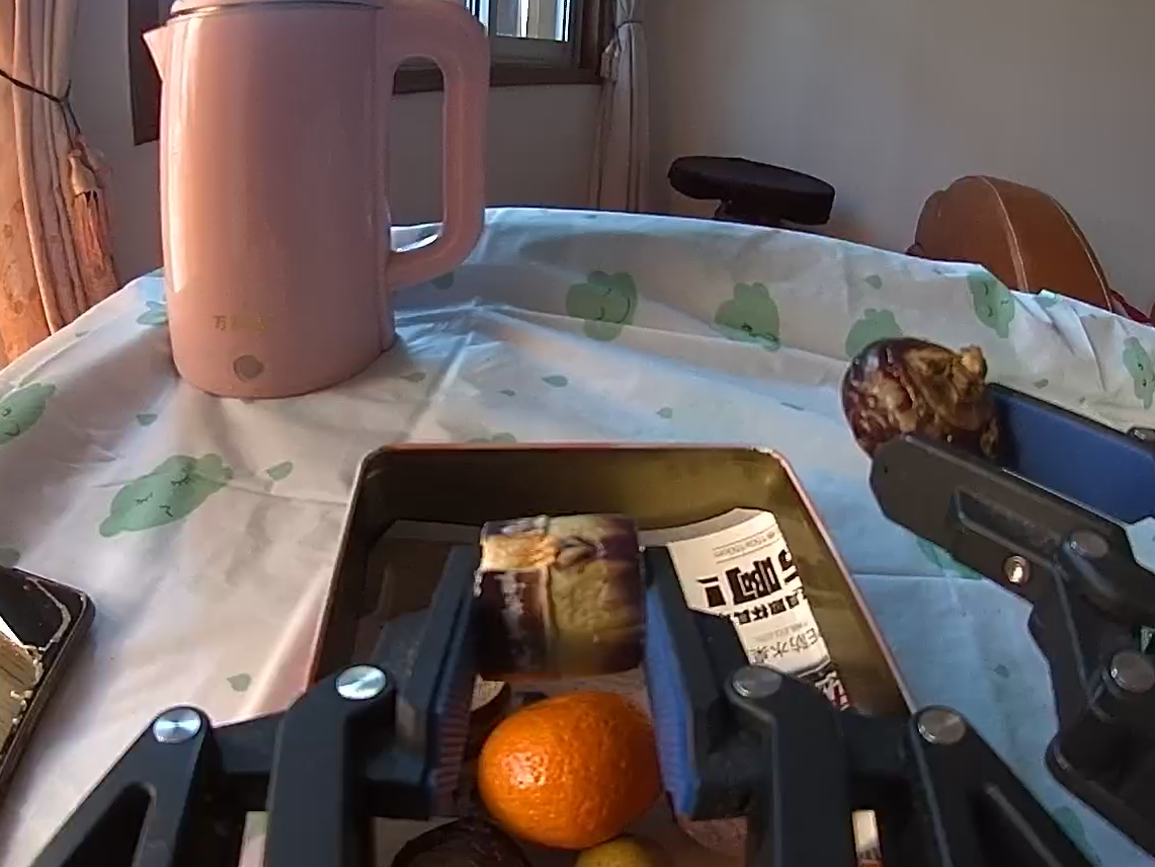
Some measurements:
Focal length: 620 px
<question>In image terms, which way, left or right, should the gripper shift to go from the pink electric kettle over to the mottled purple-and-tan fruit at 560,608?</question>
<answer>right</answer>
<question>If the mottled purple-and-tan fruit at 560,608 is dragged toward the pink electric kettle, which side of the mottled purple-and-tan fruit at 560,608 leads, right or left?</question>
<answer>left</answer>
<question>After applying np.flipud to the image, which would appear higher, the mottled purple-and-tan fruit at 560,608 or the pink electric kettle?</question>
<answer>the mottled purple-and-tan fruit</answer>
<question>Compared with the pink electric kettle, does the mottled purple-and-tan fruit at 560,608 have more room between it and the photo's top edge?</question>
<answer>yes</answer>
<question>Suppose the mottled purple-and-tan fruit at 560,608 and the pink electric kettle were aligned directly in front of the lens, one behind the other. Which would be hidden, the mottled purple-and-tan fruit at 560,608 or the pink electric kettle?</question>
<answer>the pink electric kettle</answer>
